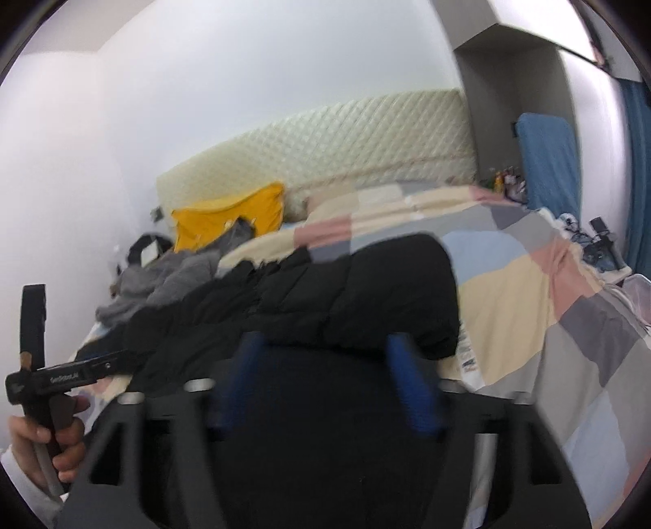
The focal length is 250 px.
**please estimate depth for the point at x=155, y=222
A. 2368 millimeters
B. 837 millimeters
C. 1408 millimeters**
C. 1408 millimeters

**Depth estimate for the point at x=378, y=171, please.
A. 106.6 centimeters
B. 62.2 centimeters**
A. 106.6 centimeters

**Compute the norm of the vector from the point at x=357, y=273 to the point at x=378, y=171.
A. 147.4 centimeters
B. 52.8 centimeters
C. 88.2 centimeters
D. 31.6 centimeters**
C. 88.2 centimeters

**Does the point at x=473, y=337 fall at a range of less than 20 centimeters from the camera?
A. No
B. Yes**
A. No

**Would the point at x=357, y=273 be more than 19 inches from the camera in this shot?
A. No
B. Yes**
A. No

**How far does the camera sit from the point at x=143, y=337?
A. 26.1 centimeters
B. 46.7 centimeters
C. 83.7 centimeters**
B. 46.7 centimeters

